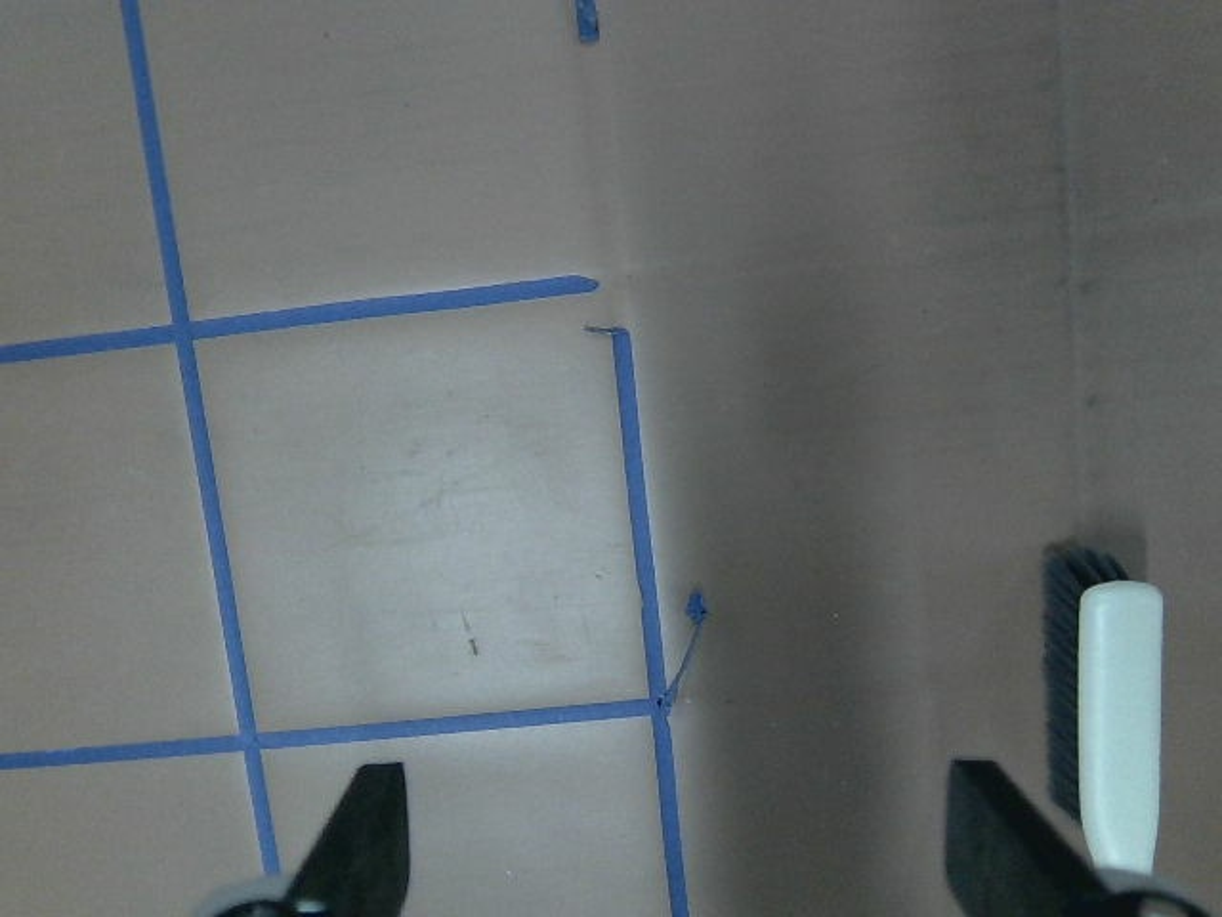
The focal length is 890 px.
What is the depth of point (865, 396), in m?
0.476
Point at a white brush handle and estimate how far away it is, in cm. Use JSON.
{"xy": [1121, 612], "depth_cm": 42.9}
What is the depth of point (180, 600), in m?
0.508
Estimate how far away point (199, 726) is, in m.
0.517
